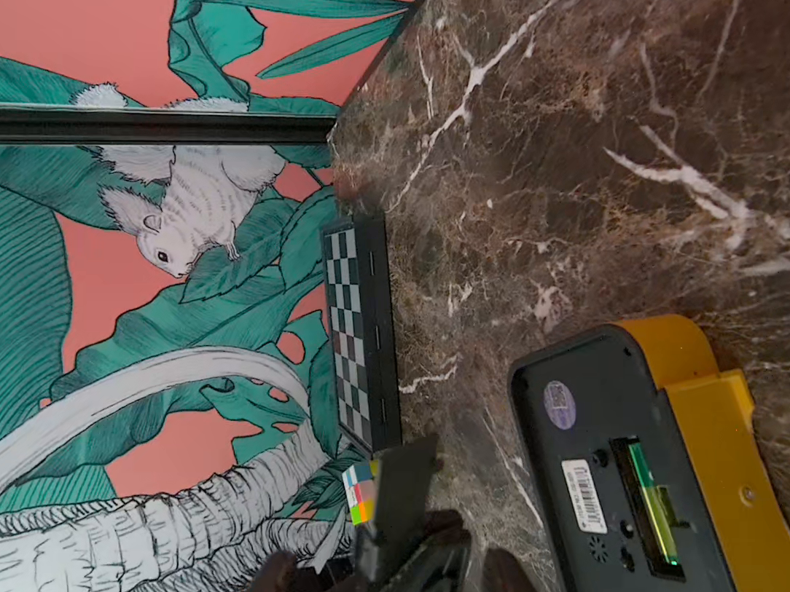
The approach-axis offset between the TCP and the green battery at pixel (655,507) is 9.0 cm.
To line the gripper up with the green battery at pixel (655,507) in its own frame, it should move 11.7 cm right and 8.6 cm down.
